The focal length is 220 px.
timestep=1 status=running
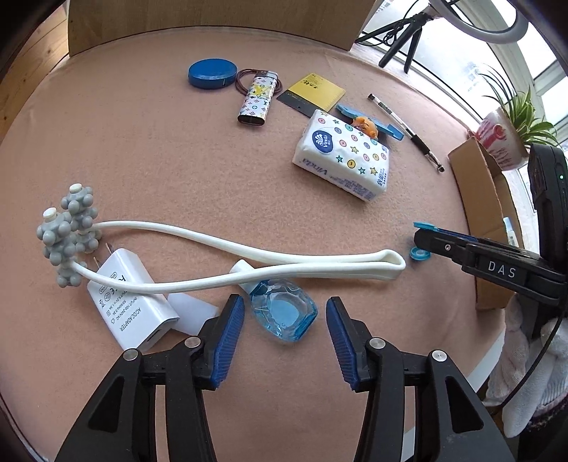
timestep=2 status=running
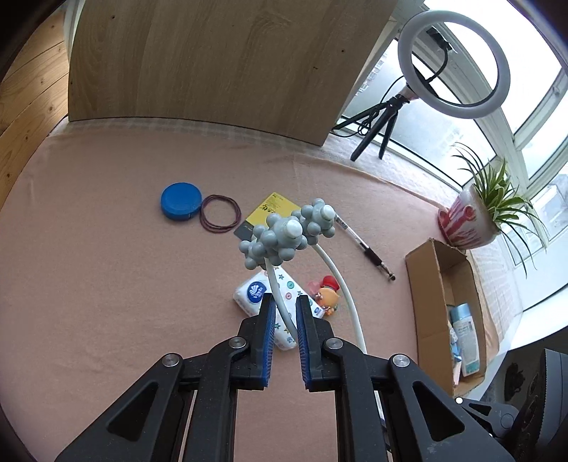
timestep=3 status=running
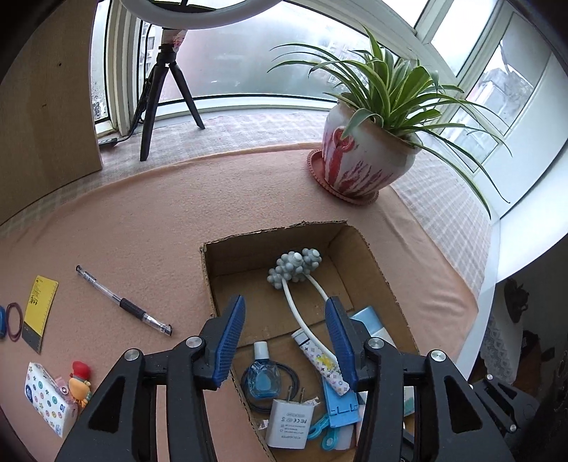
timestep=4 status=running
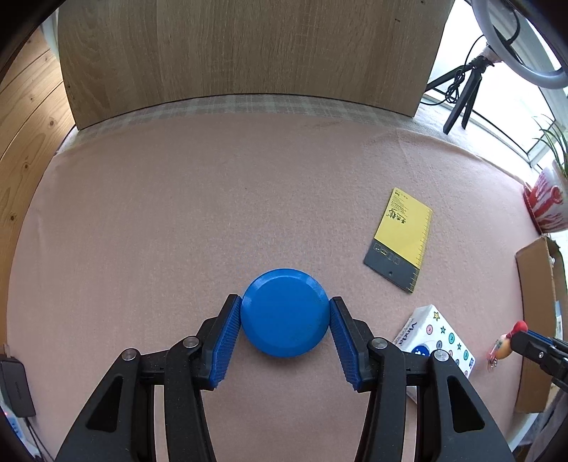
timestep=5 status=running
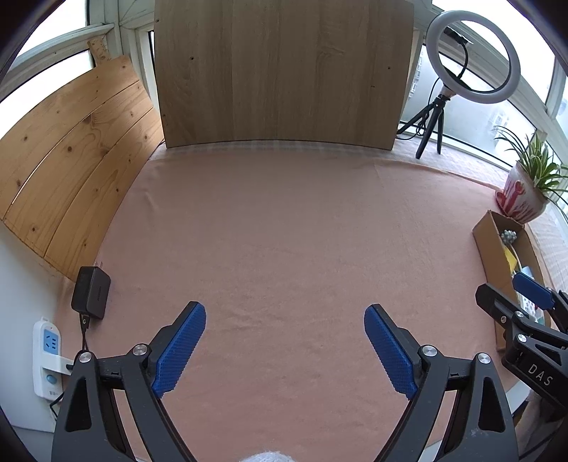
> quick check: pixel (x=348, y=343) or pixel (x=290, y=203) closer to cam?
Weighing pixel (x=348, y=343) against pixel (x=290, y=203) for camera distance, the nearer is pixel (x=348, y=343).
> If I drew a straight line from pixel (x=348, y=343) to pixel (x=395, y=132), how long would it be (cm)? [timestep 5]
Pixel (x=395, y=132) lies at a distance from pixel (x=348, y=343) of about 47.4 centimeters.
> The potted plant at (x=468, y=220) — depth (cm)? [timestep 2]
In camera coordinates, the potted plant at (x=468, y=220) has a depth of 38.7 centimeters.
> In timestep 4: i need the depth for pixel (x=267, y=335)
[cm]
Pixel (x=267, y=335) has a depth from the camera of 10.6 centimeters.
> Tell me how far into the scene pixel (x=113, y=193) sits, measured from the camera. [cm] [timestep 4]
Relative to the camera, pixel (x=113, y=193) sits at a depth of 15.4 centimeters.
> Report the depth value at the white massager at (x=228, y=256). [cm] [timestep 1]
Along the camera's viewing axis, the white massager at (x=228, y=256) is 13.1 centimeters out.
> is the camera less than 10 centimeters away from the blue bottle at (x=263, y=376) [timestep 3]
no
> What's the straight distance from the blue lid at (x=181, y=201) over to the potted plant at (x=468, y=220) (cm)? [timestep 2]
The actual distance between the blue lid at (x=181, y=201) and the potted plant at (x=468, y=220) is close to 58.3 centimeters.
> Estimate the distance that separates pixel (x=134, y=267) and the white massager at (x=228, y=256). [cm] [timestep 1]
Measured point to point, pixel (x=134, y=267) and the white massager at (x=228, y=256) are 5.7 centimeters apart.
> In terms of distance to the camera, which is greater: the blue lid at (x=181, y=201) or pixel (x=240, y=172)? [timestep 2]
Ranking the blue lid at (x=181, y=201) and pixel (x=240, y=172) by depth, the farther comes out as pixel (x=240, y=172).
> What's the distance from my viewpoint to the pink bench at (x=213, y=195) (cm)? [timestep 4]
The camera sees the pink bench at (x=213, y=195) at a depth of 16.4 centimeters.
